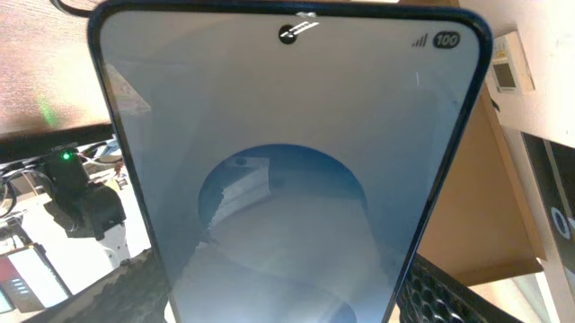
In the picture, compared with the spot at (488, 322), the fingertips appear higher.
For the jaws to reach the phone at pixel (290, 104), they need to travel 0.2 centimeters to the right, 5.6 centimeters up and 1.0 centimeters back.
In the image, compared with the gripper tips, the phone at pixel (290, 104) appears higher.
